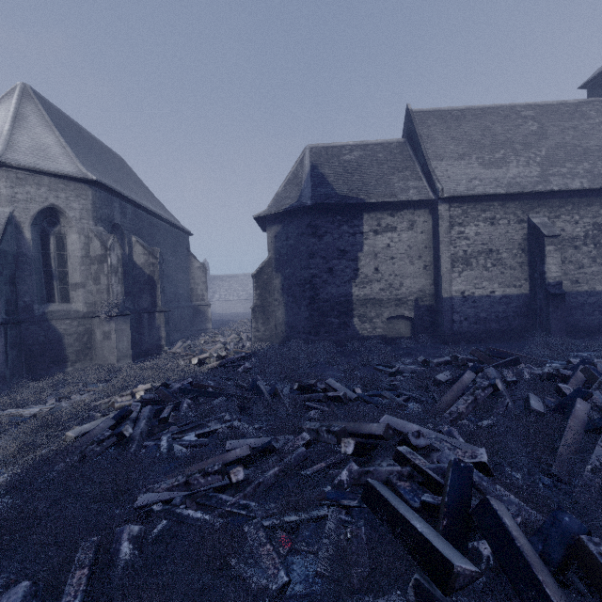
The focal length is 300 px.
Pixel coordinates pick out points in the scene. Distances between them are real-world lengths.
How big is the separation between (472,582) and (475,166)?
56.6 ft

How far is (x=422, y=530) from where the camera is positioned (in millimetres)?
2656

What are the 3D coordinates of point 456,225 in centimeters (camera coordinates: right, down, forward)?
(733, -357, 1417)

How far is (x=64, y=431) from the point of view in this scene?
5.99 m

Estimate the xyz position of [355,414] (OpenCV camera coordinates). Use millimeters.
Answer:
(984, 2062, 5477)

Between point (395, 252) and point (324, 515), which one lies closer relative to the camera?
point (324, 515)

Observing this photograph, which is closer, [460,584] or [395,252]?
[460,584]

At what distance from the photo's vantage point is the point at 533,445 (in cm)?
432

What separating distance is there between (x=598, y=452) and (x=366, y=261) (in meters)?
11.7

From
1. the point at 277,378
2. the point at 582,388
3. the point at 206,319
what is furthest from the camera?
the point at 206,319

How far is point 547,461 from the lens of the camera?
3.90 m

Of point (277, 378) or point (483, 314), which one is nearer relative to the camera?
point (277, 378)

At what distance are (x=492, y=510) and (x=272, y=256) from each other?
50.0 ft

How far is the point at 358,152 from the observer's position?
57.0 feet

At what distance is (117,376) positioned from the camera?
9586 millimetres

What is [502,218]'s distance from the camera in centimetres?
1412

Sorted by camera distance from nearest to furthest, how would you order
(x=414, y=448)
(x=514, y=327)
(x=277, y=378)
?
(x=414, y=448) < (x=277, y=378) < (x=514, y=327)

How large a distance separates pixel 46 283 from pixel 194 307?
1072cm

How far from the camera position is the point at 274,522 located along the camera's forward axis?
3127 mm

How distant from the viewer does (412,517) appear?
286cm

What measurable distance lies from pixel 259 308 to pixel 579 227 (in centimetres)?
1606

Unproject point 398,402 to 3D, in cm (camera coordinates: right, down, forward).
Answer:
(213, 221, 659)

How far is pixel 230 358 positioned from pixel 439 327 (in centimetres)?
1015
